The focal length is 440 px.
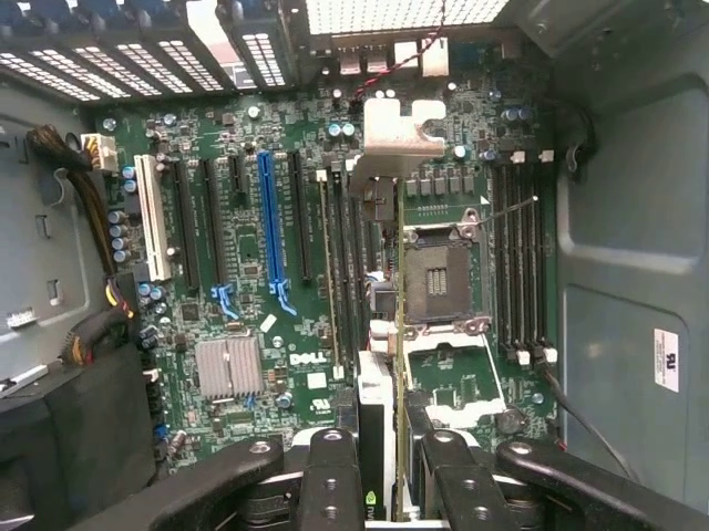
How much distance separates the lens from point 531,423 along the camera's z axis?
1.114 ft

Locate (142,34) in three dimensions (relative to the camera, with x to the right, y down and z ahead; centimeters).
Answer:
(-9.6, -10.8, 19.6)

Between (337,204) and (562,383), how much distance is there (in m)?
0.219

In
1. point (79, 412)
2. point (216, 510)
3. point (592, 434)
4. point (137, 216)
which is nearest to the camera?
point (216, 510)

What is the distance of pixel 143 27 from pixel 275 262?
15.9cm

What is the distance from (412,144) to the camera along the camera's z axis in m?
0.116

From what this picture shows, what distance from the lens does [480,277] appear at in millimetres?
323

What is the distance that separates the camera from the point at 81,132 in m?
0.293

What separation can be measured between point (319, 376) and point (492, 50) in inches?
10.33

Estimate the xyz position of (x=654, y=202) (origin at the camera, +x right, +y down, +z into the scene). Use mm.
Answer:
(157, -36, 225)

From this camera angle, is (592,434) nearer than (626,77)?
No

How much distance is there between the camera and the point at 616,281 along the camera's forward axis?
0.261 meters

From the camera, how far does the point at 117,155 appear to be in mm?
301

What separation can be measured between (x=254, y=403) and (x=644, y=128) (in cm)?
30.3

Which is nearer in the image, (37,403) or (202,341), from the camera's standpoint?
(37,403)

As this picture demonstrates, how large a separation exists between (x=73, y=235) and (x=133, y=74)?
0.108 meters

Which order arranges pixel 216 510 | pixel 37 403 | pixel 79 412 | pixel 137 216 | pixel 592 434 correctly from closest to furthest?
pixel 216 510
pixel 37 403
pixel 79 412
pixel 592 434
pixel 137 216

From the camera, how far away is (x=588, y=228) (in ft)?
0.946

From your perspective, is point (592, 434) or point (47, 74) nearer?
point (47, 74)

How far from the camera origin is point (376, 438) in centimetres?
12.9

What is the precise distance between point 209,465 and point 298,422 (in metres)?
0.251

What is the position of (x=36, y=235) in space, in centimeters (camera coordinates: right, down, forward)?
(-17.8, -2.0, 24.3)

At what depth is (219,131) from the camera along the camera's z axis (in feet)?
0.995
